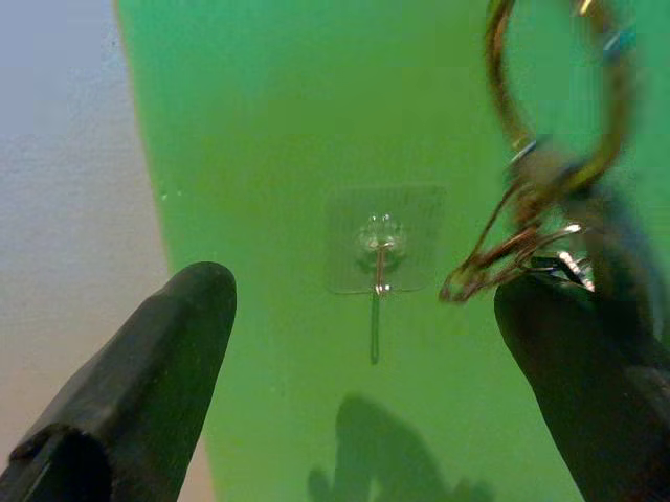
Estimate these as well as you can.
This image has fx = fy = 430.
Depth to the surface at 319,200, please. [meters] Close to 0.19 meters.
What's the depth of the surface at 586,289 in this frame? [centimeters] That's 8 centimeters.
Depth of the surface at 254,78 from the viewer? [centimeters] About 16 centimeters from the camera.
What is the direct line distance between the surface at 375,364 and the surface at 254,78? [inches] My estimate is 6 inches.
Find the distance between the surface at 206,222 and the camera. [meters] I'd estimate 0.19 meters.
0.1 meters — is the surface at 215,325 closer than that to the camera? Yes
